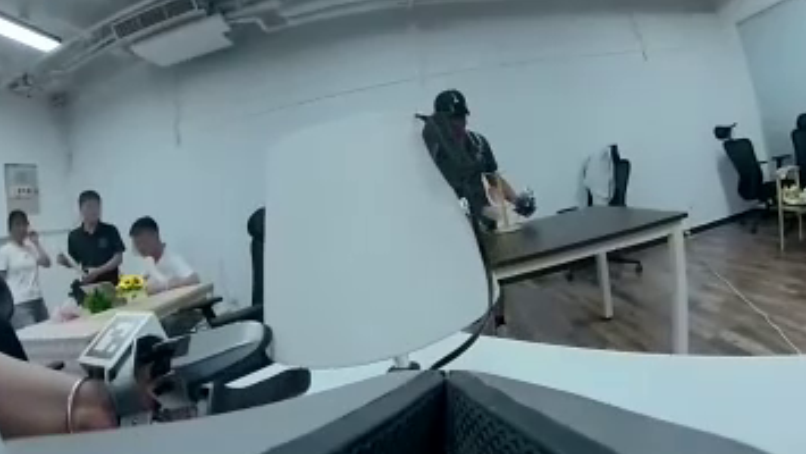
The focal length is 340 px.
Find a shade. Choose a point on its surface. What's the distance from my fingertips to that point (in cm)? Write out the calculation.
Where the fingertips would meet: pixel (423, 368), depth ≈ 10.7 cm
Shade: pixel (364, 237), depth ≈ 24.5 cm
Forward = object depth - fingertip depth = 24.5 - 10.7 = 13.8 cm
Right of the fingertips ≈ -5.1 cm
Down from the fingertips ≈ -3.1 cm
Distance = √(forward² + right² + down²) = √(13.8² + (-5.1)² + (-3.1)²) = 15.0 cm
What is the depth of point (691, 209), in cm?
331.8
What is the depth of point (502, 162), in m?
3.228
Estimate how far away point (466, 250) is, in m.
0.265
